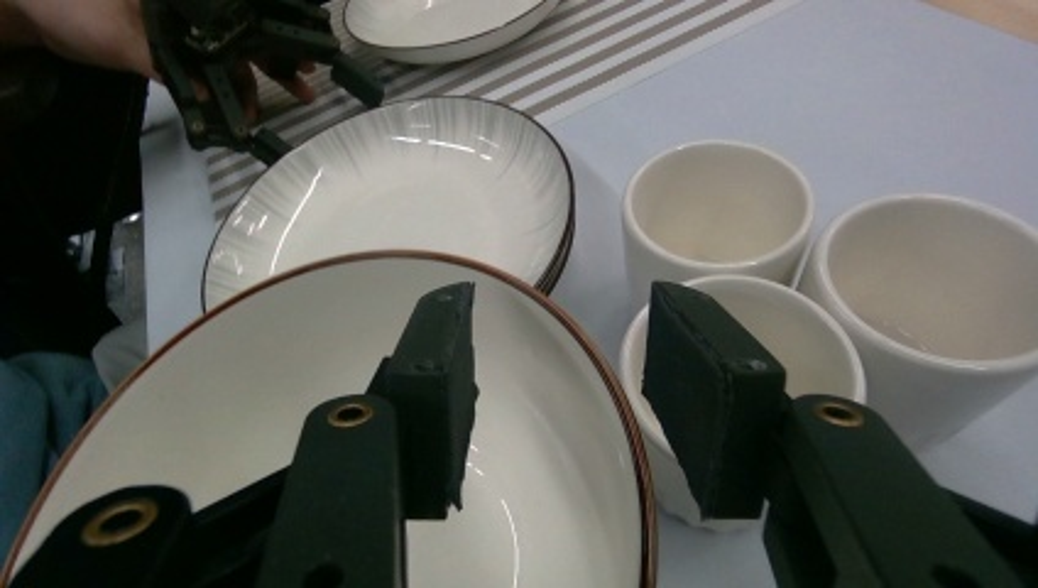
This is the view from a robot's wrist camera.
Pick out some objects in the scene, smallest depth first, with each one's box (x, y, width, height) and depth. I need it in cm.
white ceramic cup: [619, 274, 248, 258]; 15.1 cm
white ceramic cup: [798, 194, 240, 257]; 18.1 cm
white ceramic cup: [622, 142, 191, 167]; 21.7 cm
black-rimmed white plate: [203, 98, 372, 211]; 28.7 cm
striped table runner: [206, 0, 595, 221]; 36.7 cm

